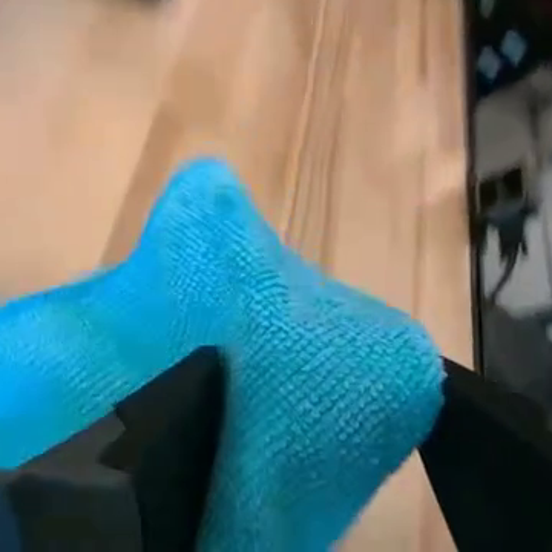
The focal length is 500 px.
Question: what sideways move puts the gripper in line with the cloth seen at 295,384? Tell me briefly.
Answer: Something like 0.5cm to the left.

